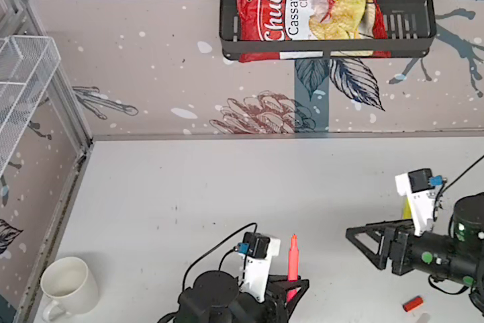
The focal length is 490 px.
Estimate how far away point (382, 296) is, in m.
0.963
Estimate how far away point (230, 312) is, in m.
0.589
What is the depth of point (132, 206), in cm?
110.4
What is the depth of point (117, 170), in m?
1.188
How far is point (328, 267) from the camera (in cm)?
100.1
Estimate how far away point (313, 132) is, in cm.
127.9
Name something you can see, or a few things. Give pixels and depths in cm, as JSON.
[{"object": "red cassava chips bag", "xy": [278, 0], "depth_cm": 89.1}, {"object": "white ceramic mug", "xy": [71, 287], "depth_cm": 87.4}]
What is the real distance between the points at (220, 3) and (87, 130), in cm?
56.0
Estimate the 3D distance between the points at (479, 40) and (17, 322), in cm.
114.1
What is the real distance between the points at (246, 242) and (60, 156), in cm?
71.9
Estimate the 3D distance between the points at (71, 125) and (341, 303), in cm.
78.6
